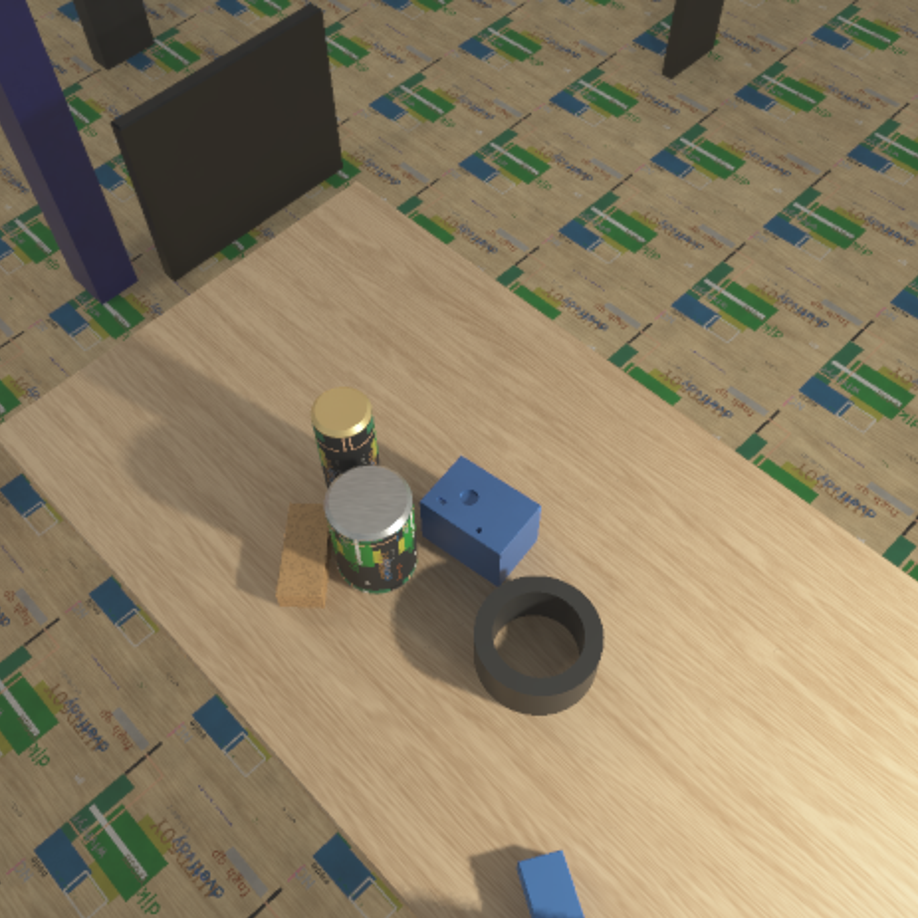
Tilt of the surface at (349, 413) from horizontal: 1 degree
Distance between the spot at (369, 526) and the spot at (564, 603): 18 centimeters
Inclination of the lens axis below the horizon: 57 degrees
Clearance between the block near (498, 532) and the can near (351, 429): 6 centimeters
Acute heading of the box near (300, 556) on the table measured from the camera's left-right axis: 88 degrees
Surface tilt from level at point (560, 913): 0 degrees
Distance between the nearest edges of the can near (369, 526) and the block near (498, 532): 1 centimeter
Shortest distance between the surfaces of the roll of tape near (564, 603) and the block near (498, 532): 2 centimeters
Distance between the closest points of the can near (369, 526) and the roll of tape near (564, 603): 8 centimeters
